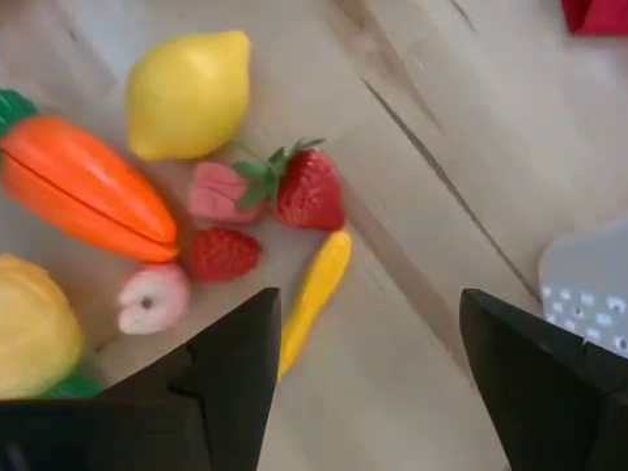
Find how much deeper the surface at column 306, row 42 is than the lemon at column 189, row 94 in this image. Use a full sentence.
Answer:
The front-to-back separation from the lemon at column 189, row 94 back to the surface at column 306, row 42 is 3.4 cm.
Find how much deeper the surface at column 293, row 83 is than the surface at column 174, row 63 in this image. Use a full sentence.
Answer:
The front-to-back separation from the surface at column 174, row 63 back to the surface at column 293, row 83 is 3.4 cm.
Find how much deeper the surface at column 118, row 30 is than the surface at column 67, row 192 in this image. Use a full sentence.
Answer:
The front-to-back separation from the surface at column 67, row 192 back to the surface at column 118, row 30 is 4.0 cm.
How far away does the surface at column 368, row 287 sit from the point where this was shot? Use a full sentence.
Answer:
By my estimate, the surface at column 368, row 287 is 18.3 cm from the camera.
distance camera the surface at column 47, row 262
Use a full sentence.
Answer:
Looking through the camera, the surface at column 47, row 262 is about 19.5 cm away.
What's the straight distance from the lemon at column 189, row 94 over to the surface at column 174, row 63? Use a full sentence.
Answer:
The Euclidean distance from the lemon at column 189, row 94 to the surface at column 174, row 63 measures 1.2 cm.
What's the distance between the surface at column 293, row 83 and the surface at column 47, row 262? Use a full sentence.
Answer:
The segment joining the surface at column 293, row 83 and the surface at column 47, row 262 has a length of 13.5 cm.
